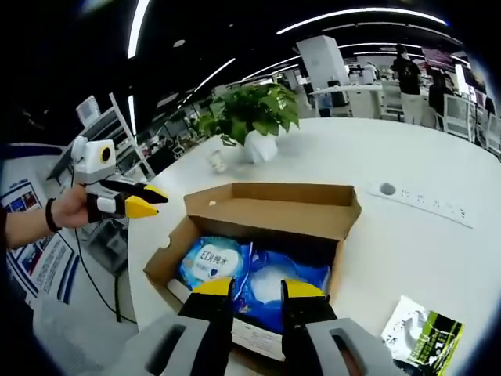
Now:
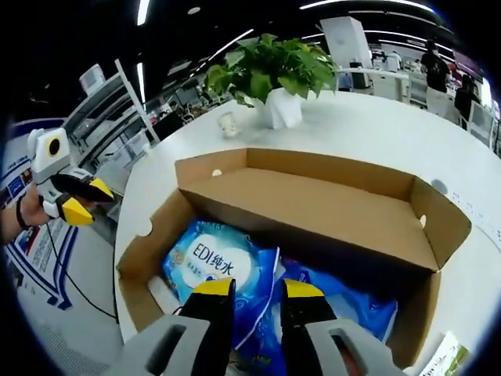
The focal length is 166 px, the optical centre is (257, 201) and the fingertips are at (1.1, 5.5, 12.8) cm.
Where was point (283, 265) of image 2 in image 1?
[257, 253]
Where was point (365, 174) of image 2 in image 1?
[317, 192]
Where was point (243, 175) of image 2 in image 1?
[231, 203]
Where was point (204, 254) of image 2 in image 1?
[208, 257]
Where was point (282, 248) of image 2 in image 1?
[256, 242]
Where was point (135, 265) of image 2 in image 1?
[159, 270]
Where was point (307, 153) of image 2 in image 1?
[275, 183]
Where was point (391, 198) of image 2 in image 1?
[335, 206]
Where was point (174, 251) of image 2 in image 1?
[186, 259]
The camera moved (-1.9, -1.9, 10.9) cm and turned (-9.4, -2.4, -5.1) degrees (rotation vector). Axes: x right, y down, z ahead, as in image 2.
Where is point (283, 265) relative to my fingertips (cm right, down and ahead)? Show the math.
Same point in image 1: (257, 253)
Lens distortion: small
With the camera's turn undone = (257, 253) rotated by (9.4, 2.4, 5.1) degrees = (261, 224)
Disparity in y = 224 - 265 = -41 px
Pixels from centre = 224 - 201 = 23 px
Depth = (focal length * move down - pixels from centre * move ahead) / disparity = (166 * (-1.9) - 23 * 10.9) / (-41) = (-315.4 - 250.7) / (-41) = -566.1 / (-41) = 13.8 cm
Right of the camera ~ 2.4 cm
Down from the camera ~ 5.6 cm
From the fingertips = (right, down, depth) - fingertips = (2.4, 5.6, 13.8) - (1.1, 5.5, 12.8) = (1.3, 0.1, 1.0) cm
Would closing now pinch that exact spot? maybe
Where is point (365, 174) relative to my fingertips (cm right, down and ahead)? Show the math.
Same point in image 1: (317, 192)
Lens distortion: too large to triangulate
Depth ~ 19.4 cm
Right of the camera ~ 15.2 cm
Down from the camera ~ -3.9 cm
From the fingertips = (right, down, depth) - fingertips = (15.2, -3.9, 19.4) - (1.1, 5.5, 12.8) = (14.1, -9.4, 6.6) cm
Would closing now pinch that exact spot? no
